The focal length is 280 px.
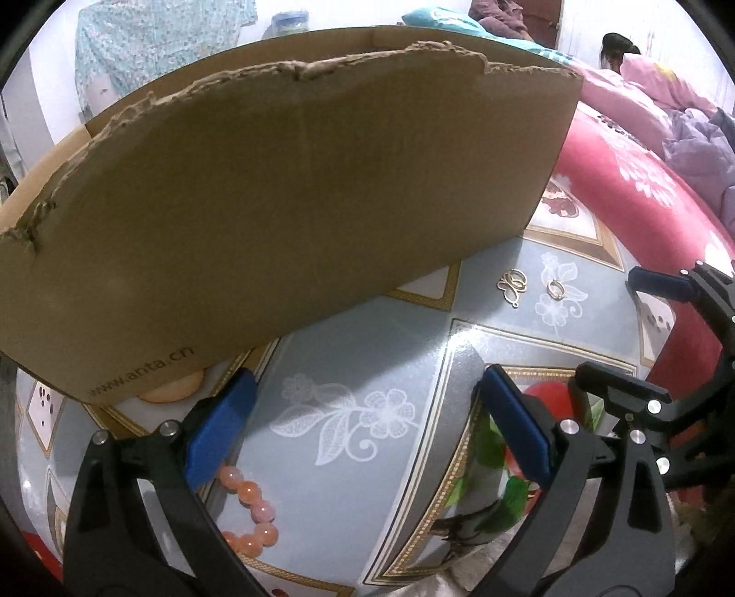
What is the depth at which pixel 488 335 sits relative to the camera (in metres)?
0.13

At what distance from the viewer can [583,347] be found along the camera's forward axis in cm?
11.9

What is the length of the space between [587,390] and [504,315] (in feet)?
0.20

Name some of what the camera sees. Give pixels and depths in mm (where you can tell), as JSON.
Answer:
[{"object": "patterned table", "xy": [368, 331], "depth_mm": 129}, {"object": "cardboard box", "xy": [285, 193], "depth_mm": 70}, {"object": "pink bead bracelet", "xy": [248, 510]}, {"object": "pink flowered blanket", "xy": [611, 184]}, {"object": "looped gold pendant", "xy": [513, 284], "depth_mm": 143}, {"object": "small gold ring", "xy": [557, 290]}]

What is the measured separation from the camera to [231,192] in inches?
2.43

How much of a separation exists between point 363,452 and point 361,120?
0.11 metres

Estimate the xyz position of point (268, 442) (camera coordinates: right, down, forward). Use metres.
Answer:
(-0.042, 0.062, 0.099)

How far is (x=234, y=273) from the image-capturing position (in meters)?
0.08

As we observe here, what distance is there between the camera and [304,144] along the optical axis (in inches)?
2.42

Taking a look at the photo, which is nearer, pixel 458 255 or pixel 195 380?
pixel 195 380

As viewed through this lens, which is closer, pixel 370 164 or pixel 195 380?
pixel 370 164

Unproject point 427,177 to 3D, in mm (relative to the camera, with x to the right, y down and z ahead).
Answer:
(20, -40, 90)

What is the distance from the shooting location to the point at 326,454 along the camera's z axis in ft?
0.32

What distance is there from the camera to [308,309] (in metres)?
0.12

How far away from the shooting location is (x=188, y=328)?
0.09 metres

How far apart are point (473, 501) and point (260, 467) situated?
8.8cm

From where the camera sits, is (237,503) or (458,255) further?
(458,255)

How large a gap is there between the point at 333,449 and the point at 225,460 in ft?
0.16
